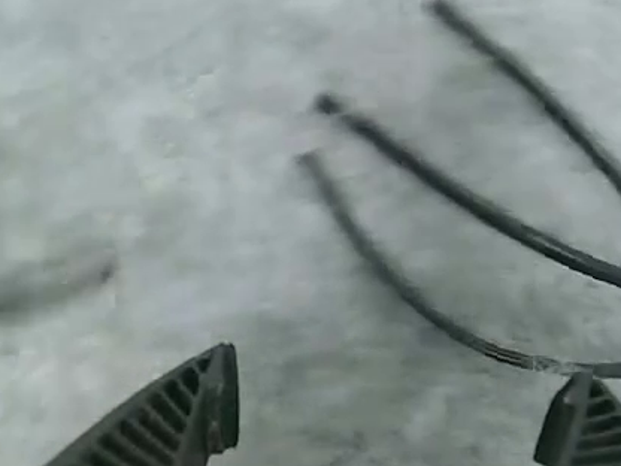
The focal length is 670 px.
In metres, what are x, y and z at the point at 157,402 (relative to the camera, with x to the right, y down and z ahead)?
(-0.025, 0.028, 0.110)

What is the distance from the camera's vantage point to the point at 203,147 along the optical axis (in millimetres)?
179

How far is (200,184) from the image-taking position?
17.6 cm

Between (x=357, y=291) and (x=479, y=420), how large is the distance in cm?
4.5

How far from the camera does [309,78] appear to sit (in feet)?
0.623

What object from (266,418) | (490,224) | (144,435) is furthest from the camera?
(490,224)

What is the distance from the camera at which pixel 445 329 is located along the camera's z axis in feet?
0.573

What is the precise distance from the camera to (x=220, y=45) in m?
0.188

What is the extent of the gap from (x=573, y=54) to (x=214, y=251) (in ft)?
0.405

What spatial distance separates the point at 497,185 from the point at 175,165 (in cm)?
8.9

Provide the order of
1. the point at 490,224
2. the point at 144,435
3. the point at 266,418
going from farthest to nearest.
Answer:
the point at 490,224, the point at 266,418, the point at 144,435

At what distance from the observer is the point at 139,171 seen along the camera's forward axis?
175mm

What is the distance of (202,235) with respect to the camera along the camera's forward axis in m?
0.172

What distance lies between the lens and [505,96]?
19.8cm

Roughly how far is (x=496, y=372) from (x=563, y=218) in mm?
49

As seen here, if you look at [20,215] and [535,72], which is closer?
[20,215]

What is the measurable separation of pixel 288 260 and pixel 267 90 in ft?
0.159

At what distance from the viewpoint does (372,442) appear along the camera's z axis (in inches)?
6.46

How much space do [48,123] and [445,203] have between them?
107 millimetres

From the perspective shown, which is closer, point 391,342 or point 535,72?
point 391,342

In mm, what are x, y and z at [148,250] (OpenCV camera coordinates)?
(-41, 4, 169)

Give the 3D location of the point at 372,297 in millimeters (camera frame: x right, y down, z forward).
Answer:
(16, 17, 175)
